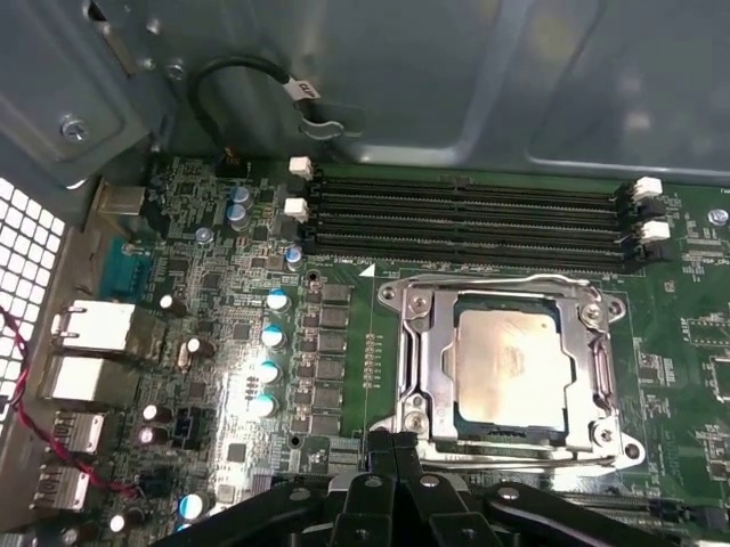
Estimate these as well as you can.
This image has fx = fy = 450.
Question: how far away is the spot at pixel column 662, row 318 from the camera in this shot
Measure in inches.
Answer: Somewhere near 7.3 inches.

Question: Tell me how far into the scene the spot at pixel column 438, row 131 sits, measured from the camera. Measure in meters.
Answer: I'd say 0.193 meters.

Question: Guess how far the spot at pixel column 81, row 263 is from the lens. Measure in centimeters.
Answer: 16.6 centimeters, roughly.

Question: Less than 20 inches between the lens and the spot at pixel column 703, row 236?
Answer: Yes

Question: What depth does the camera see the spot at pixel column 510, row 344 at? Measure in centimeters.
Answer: That's 17.4 centimeters.

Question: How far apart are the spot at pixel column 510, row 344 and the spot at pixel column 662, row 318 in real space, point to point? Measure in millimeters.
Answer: Around 69 millimeters.

